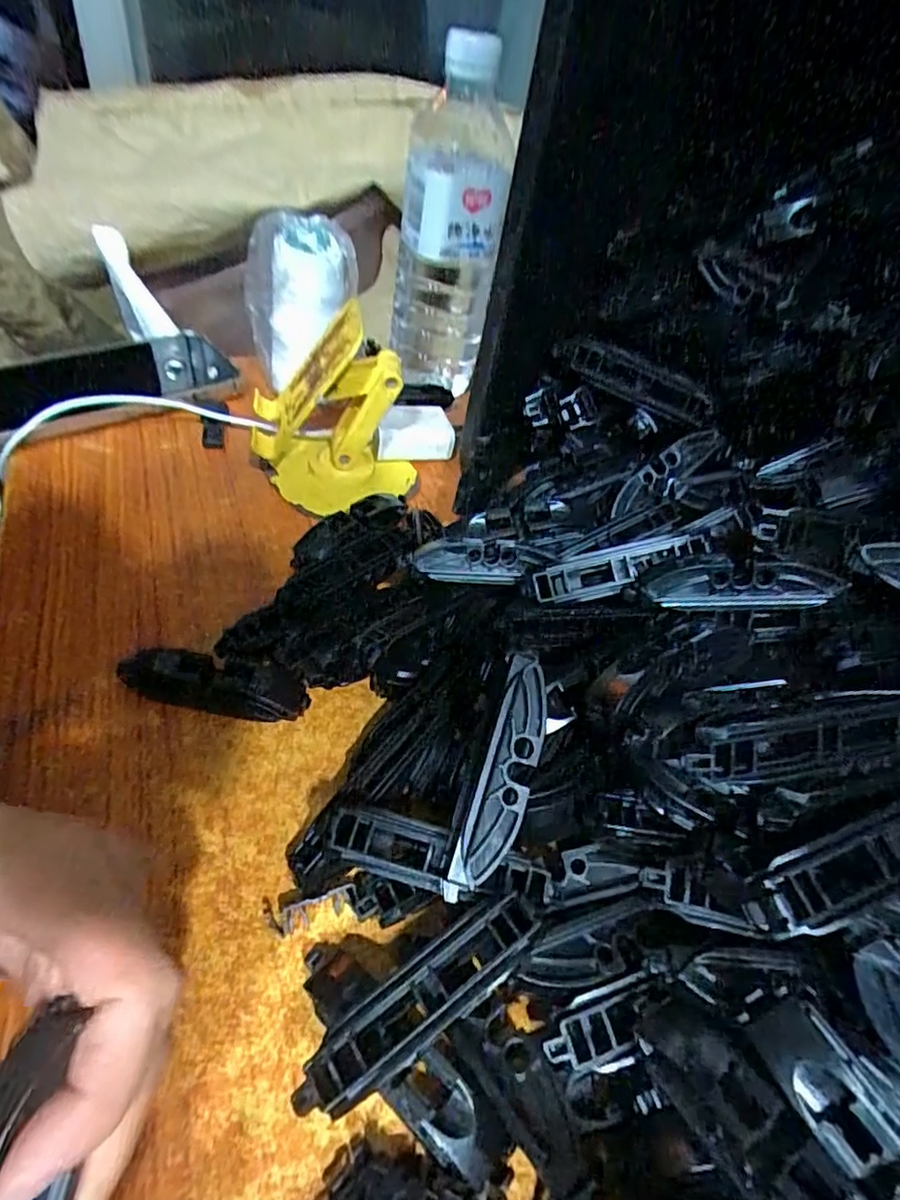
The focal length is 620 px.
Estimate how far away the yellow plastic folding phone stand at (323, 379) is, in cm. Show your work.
Endpoints: (348, 303), (346, 509)
Actual size ≈ 12.2 cm
Size in the image = √((348 − 346)² + (509 − 303)²) = 206 px
Distance from the camera = focal length × actual size ÷ size in the image = 620 × 12.2 ÷ 206 = 36.7 cm
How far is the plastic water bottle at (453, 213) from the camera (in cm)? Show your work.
Endpoints: (481, 32), (422, 386)
Actual size ≈ 25.2 cm
Size in the image = √((481 − 422)² + (386 − 32)²) = 359 px
Distance from the camera = focal length × actual size ÷ size in the image = 620 × 25.2 ÷ 359 = 43.5 cm
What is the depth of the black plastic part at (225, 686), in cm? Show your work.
Endpoints: (117, 665), (310, 703)
Actual size ≈ 8.5 cm
Size in the image = √((310 − 117)² + (703 − 665)²) = 197 px
Distance from the camera = focal length × actual size ÷ size in the image = 620 × 8.5 ÷ 197 = 26.8 cm
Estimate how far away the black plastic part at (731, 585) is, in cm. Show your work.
Endpoints: (642, 587), (846, 587)
Actual size ≈ 8.0 cm
Size in the image = 846 − 642 = 204 px
Distance from the camera = focal length × actual size ÷ size in the image = 620 × 8.0 ÷ 204 = 24.3 cm
